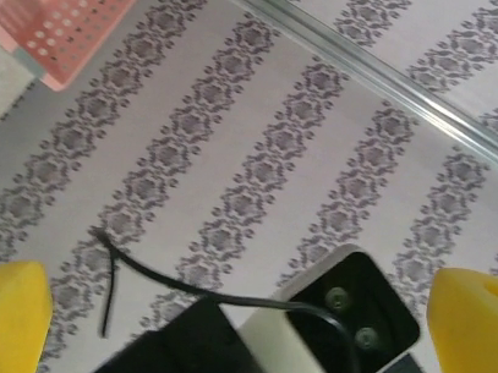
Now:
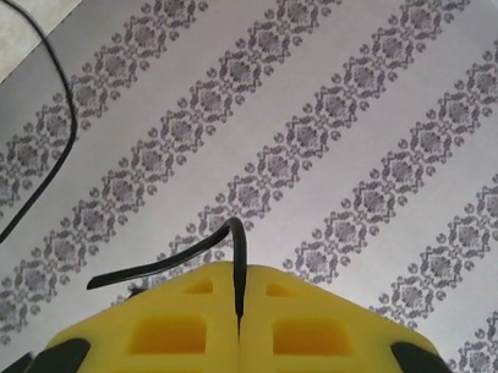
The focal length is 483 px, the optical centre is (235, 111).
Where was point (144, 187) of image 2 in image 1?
[64, 328]
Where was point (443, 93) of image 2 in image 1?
[339, 173]
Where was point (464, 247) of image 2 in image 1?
hidden
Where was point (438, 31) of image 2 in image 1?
[321, 118]
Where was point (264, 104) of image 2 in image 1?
[175, 216]
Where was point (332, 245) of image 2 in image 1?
hidden
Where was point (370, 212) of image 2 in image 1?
hidden
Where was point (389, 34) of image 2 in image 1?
[279, 129]
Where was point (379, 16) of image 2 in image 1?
[266, 114]
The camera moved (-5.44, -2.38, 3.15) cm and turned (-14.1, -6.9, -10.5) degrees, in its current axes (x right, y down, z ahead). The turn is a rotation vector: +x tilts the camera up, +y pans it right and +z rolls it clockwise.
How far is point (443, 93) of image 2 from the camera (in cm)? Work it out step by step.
Same point in image 1: (339, 173)
Lens distortion: small
With the camera's turn undone = (339, 173) rotated by (14.1, 6.9, 10.5) degrees = (398, 78)
Shift in x = 398 - 443 = -45 px
Pixels from centre = 398 - 235 = 163 px
Depth = (focal length * move right - pixels from centre * move ahead) / shift = (483 * (-5.44) - 163 * 3.15) / (-45) = (-2627.52 - 513.45) / (-45) = -3140.97 / (-45) = 69.8 cm
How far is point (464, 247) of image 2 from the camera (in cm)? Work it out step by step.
Same point in image 1: hidden, so can't triangulate
Estimated depth ~ 69.3 cm
